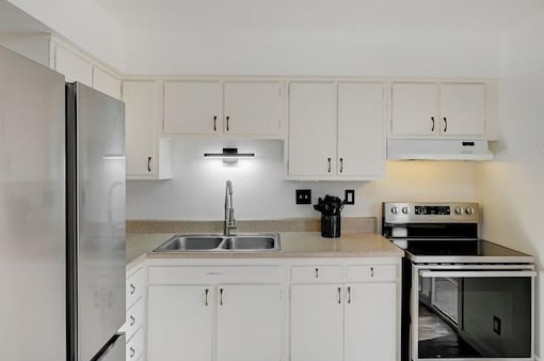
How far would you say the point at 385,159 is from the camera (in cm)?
284

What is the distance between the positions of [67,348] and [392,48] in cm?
262

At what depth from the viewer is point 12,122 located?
2.82 ft

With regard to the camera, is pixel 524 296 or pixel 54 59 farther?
pixel 524 296

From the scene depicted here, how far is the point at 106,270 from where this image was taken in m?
1.39

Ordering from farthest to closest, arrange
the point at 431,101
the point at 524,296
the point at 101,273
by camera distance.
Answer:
the point at 431,101, the point at 524,296, the point at 101,273

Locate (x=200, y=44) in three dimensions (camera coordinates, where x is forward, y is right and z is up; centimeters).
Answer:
(287, -51, 97)

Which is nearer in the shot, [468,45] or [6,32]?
[6,32]

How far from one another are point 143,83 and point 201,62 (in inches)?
17.0

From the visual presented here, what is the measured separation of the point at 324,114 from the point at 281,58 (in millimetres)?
511

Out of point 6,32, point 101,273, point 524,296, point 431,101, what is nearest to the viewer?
point 101,273

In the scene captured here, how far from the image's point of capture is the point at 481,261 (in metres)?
2.40

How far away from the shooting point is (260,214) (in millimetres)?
3191

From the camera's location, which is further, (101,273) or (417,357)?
(417,357)

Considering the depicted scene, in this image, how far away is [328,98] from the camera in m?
2.83

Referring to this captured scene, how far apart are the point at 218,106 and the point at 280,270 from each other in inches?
47.8

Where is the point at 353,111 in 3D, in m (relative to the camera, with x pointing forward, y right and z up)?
(2.83, 0.58, 0.49)

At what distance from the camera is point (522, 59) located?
255cm

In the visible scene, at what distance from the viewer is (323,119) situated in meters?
2.83

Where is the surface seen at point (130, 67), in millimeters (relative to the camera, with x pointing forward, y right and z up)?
(2865, -997, 797)

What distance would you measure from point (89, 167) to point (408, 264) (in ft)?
6.75

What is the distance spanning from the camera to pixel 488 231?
299 centimetres

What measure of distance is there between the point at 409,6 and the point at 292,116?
101cm
